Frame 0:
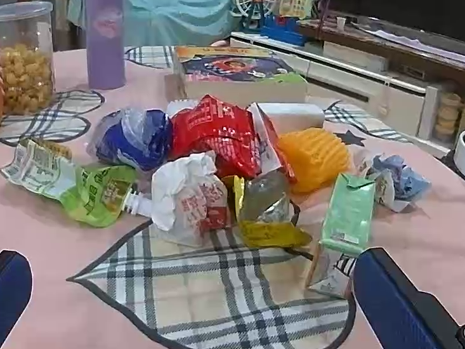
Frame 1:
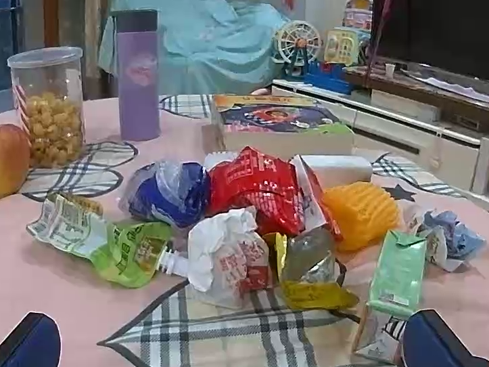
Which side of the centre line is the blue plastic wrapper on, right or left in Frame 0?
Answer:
left
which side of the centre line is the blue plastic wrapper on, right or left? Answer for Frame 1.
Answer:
left
